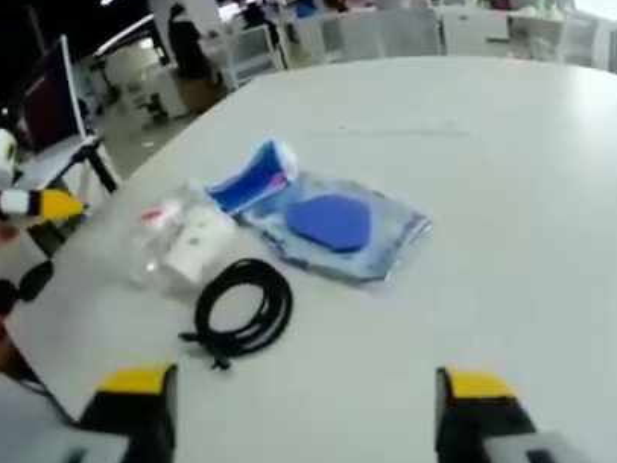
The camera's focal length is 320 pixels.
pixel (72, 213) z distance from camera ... 25.5 cm
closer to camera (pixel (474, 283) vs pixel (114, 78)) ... Pixel (474, 283)
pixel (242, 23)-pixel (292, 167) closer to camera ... Pixel (292, 167)
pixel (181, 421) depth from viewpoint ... 22.2 cm
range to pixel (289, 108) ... 73.5 cm
